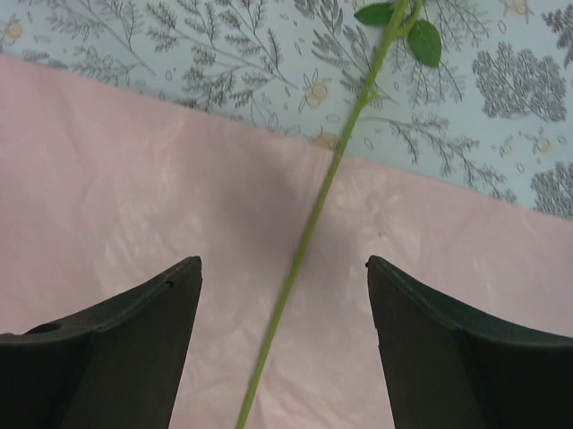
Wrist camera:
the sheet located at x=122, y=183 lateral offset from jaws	Left: 11.6 cm
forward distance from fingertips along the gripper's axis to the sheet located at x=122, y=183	9.7 cm
